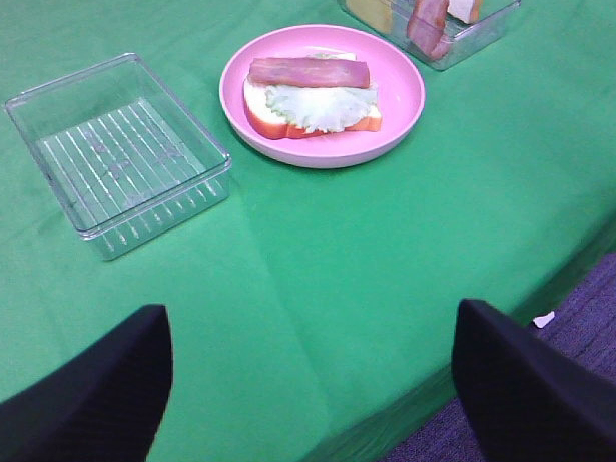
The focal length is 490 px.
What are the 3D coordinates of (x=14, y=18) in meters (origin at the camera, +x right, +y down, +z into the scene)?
(-0.369, -0.267, 0.616)

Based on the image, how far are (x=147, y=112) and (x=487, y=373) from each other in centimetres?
49.0

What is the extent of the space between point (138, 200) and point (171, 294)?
0.340ft

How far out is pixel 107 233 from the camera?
15.26 inches

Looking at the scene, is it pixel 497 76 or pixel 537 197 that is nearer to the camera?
pixel 537 197

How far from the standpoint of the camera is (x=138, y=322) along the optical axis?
106 mm

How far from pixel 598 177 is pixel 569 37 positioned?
0.24 metres

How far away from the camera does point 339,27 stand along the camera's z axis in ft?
1.83

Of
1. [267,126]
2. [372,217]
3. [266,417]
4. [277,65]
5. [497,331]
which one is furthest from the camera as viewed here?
[277,65]

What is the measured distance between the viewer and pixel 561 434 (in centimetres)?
7.7

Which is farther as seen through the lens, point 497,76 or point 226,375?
point 497,76

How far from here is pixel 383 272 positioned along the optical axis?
0.41m

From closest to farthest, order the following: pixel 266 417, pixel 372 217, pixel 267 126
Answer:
pixel 266 417 → pixel 372 217 → pixel 267 126

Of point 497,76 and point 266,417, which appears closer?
point 266,417

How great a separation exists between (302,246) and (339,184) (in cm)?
7.8

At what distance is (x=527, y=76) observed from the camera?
1.866 ft

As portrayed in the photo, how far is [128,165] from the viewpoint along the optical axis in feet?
1.56

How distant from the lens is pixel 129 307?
392 millimetres

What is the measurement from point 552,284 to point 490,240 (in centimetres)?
7.0

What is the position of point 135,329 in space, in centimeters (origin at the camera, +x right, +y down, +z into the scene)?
(-3.5, 2.0, 10.2)

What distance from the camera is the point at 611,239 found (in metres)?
0.49

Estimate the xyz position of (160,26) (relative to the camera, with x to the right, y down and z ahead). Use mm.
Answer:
(-184, -256, 613)

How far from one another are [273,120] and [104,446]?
42.3 centimetres
